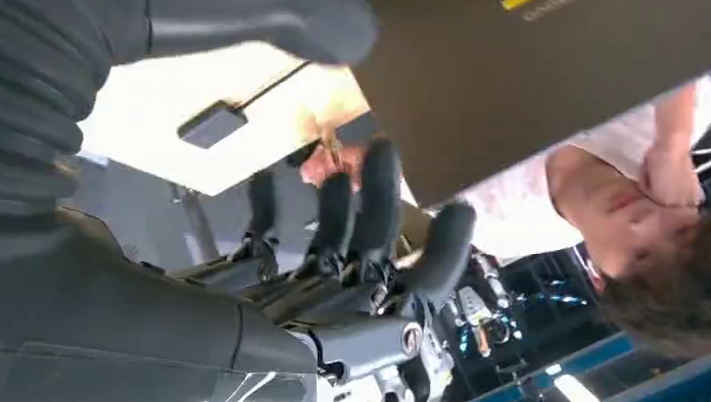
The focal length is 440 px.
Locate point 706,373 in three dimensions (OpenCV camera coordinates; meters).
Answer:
(2.956, 1.460, 3.498)

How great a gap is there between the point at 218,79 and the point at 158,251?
3.644 feet

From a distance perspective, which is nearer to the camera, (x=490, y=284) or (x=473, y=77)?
(x=473, y=77)

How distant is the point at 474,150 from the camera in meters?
0.327

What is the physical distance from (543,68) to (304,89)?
0.290m

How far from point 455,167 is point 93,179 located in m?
1.544

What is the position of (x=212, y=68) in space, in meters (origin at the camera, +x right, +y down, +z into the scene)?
(-0.137, -0.128, 0.437)

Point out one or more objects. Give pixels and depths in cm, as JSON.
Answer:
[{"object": "sensor", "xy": [210, 124], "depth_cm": 51.1}]

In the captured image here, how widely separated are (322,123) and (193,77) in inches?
9.24

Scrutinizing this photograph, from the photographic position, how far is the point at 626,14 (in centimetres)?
33.3

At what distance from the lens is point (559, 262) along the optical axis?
5464 millimetres

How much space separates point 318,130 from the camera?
0.659m

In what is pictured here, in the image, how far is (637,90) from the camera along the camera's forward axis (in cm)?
30.3

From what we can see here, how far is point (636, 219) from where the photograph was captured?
0.598 metres

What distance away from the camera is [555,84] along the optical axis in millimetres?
328

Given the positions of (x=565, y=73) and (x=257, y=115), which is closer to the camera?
(x=565, y=73)

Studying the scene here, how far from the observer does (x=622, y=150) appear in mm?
685

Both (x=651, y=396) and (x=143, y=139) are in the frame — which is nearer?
(x=143, y=139)
